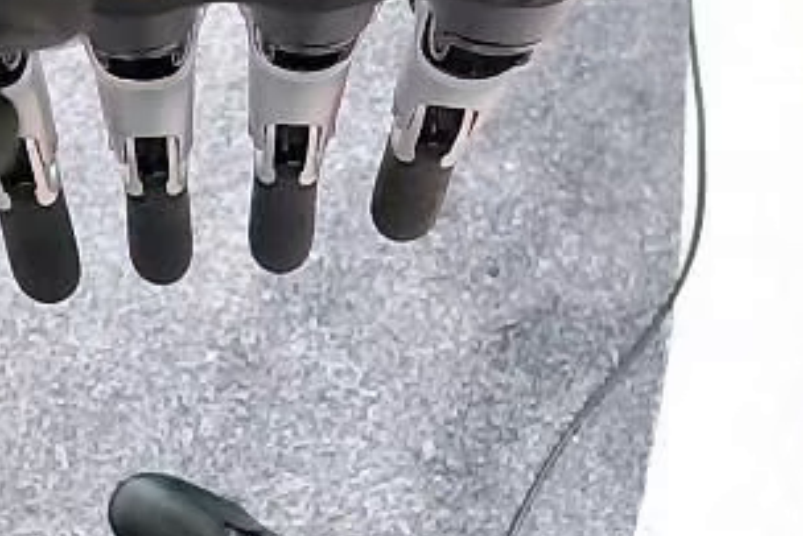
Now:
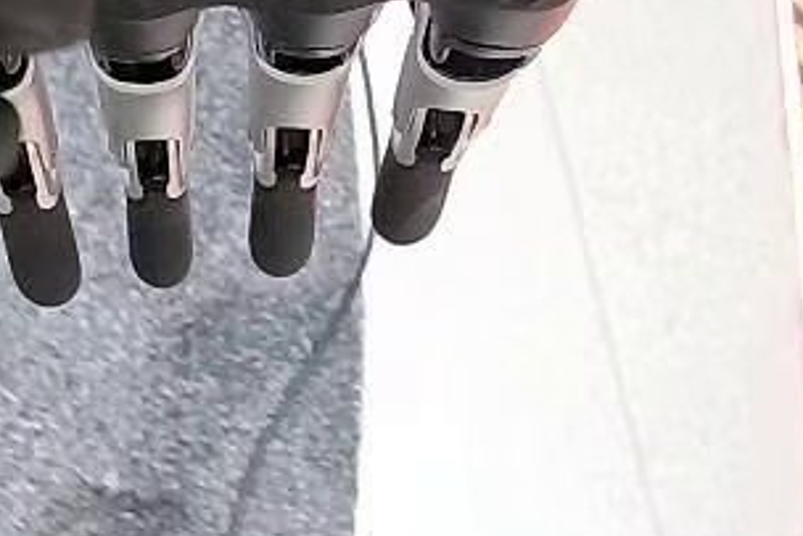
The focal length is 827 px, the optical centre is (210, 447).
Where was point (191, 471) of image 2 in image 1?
[496, 450]
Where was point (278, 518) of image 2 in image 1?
[568, 502]
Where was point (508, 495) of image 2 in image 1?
[786, 514]
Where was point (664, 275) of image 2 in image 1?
out of view
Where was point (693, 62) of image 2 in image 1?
out of view
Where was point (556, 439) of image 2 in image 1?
out of view
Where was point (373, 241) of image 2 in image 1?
[689, 269]
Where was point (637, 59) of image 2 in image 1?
out of view
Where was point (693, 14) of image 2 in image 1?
out of view
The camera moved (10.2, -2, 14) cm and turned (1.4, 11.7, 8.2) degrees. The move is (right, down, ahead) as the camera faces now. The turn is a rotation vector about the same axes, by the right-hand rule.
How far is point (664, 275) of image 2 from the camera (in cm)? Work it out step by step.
Match in image 1: out of view, so can't triangulate
Depth by eye ≈ 70.7 cm
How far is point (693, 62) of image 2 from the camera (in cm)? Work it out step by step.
Match in image 1: out of view, so can't triangulate
Depth by eye ≈ 76.3 cm
